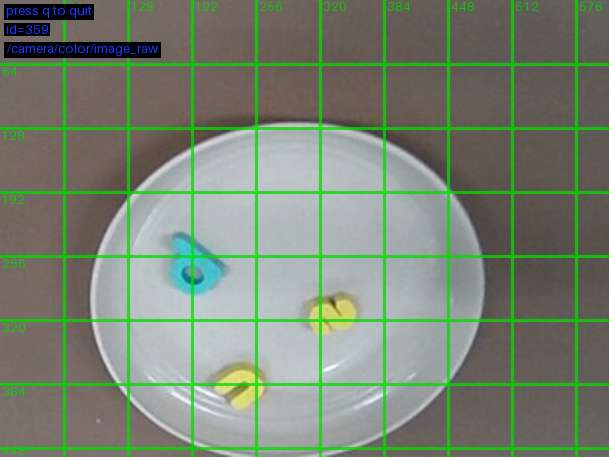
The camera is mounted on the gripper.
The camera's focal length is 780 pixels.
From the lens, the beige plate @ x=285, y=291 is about 0.41 meters away.
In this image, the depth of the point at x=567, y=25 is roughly 0.37 meters.
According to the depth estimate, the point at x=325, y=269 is 0.41 meters from the camera.
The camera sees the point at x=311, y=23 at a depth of 0.36 meters.
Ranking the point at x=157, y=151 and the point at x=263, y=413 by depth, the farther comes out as the point at x=263, y=413.
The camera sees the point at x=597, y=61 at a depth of 0.38 meters.
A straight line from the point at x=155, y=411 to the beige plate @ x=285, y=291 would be 0.10 meters long.
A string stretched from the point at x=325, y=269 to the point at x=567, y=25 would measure 0.16 meters.
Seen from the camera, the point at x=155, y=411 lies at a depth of 0.42 meters.
